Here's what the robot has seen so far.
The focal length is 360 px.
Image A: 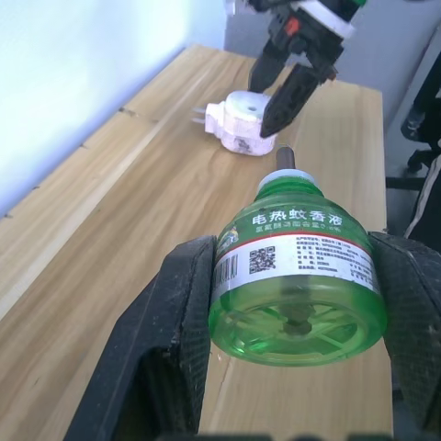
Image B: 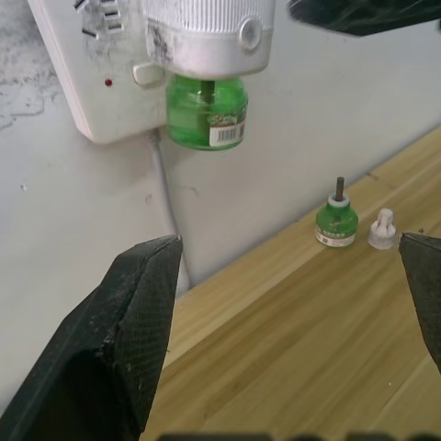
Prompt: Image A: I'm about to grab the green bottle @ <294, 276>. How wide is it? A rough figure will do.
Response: Close to 0.04 m.

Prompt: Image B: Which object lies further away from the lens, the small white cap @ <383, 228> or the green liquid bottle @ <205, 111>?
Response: That would be the small white cap.

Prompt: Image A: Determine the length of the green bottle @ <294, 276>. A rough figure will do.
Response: Best guess, 0.06 m.

